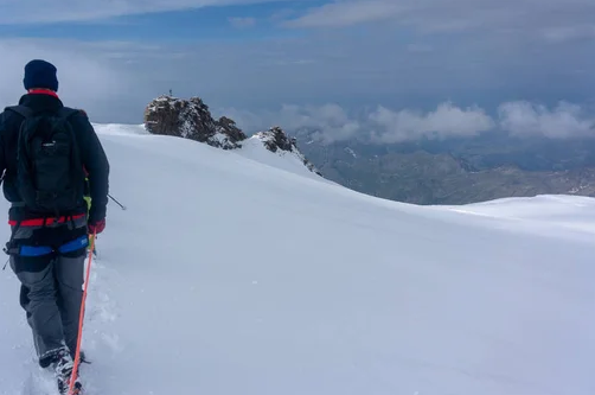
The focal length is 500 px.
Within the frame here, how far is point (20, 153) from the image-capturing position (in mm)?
3964

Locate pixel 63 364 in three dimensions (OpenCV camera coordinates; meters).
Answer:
(-2.01, 1.44, 4.28)

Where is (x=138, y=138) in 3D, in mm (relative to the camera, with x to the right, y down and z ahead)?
(-8311, -3089, 26202)

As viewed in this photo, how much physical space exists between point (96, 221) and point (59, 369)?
1.30 metres

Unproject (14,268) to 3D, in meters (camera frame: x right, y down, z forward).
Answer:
(-2.38, 0.60, 4.20)

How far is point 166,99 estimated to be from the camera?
4570 centimetres

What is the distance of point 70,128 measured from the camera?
4108 millimetres

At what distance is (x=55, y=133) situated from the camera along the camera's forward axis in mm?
4020

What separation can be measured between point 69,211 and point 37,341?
3.91 feet

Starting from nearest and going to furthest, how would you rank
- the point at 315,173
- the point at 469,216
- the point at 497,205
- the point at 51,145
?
1. the point at 51,145
2. the point at 469,216
3. the point at 497,205
4. the point at 315,173

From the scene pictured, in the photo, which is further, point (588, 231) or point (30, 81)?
point (588, 231)

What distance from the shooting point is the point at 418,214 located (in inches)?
768

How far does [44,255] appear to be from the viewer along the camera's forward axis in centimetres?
419

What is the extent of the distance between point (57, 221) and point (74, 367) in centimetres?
123

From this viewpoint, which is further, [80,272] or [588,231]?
[588,231]

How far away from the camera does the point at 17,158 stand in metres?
4.03

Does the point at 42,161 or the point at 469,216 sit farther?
the point at 469,216

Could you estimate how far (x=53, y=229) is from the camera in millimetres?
4202

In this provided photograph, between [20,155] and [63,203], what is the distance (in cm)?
49

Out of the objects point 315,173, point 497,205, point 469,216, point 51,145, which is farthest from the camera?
point 315,173

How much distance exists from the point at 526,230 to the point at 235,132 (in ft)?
118

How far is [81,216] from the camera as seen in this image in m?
4.37

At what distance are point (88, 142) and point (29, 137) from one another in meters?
0.45
